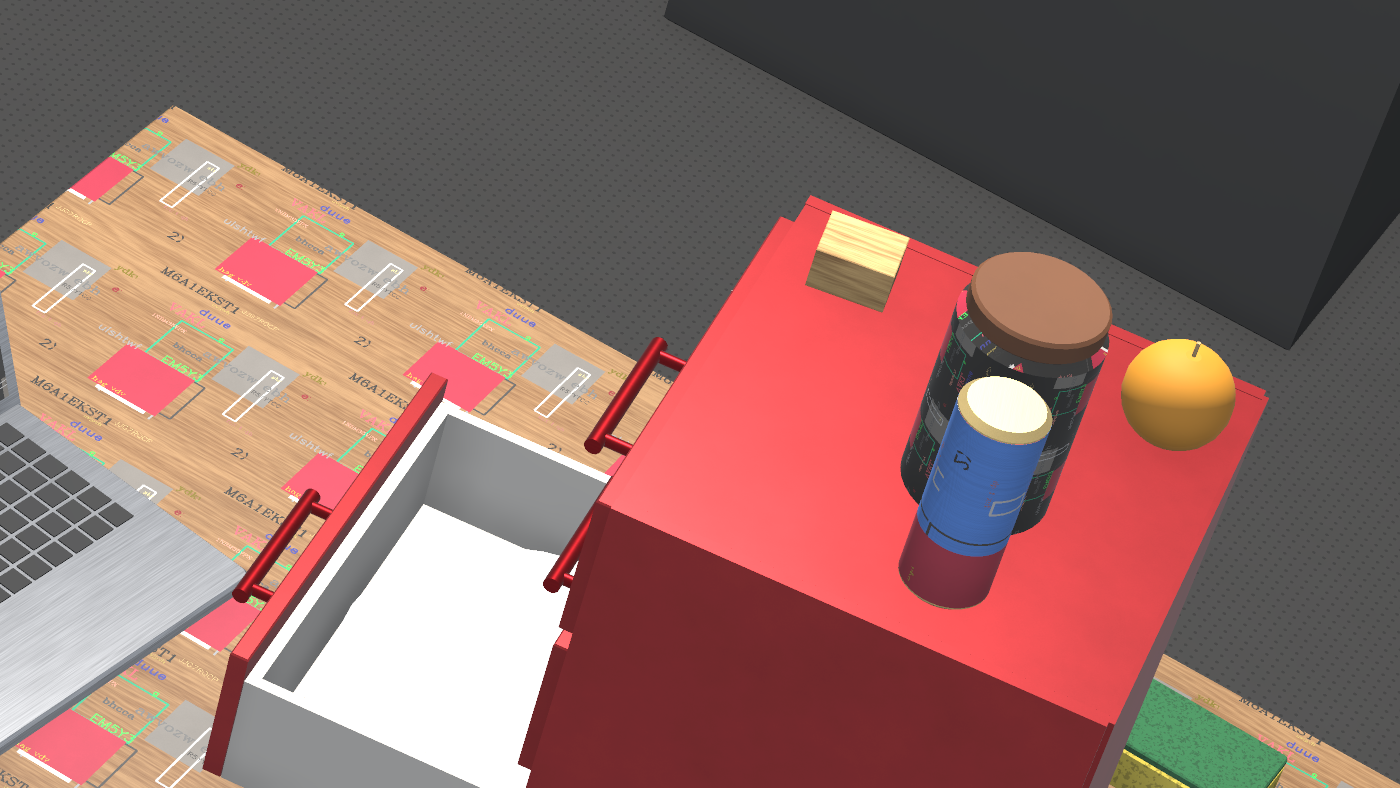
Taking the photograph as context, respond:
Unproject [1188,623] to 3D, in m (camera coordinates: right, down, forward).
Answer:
(0.431, 0.202, 4.323)

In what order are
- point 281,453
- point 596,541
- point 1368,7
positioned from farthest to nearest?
point 1368,7 → point 281,453 → point 596,541

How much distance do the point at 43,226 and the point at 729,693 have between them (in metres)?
0.784

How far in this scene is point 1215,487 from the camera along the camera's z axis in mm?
2853

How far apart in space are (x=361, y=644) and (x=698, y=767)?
0.333m

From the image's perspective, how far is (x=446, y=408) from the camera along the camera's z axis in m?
3.142

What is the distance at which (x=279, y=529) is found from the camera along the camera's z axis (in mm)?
3061

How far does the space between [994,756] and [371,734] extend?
1.329 ft

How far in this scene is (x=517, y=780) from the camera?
3.015m

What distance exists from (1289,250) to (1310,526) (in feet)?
0.931

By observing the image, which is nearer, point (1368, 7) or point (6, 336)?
point (6, 336)

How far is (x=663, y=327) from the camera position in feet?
14.629

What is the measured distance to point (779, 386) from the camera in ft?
9.282

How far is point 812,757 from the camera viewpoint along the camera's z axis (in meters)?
2.766

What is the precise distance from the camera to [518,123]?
15.206 ft

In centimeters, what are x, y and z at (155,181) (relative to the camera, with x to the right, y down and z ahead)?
(-37.7, -14.7, 339.1)

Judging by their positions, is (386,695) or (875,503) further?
(386,695)
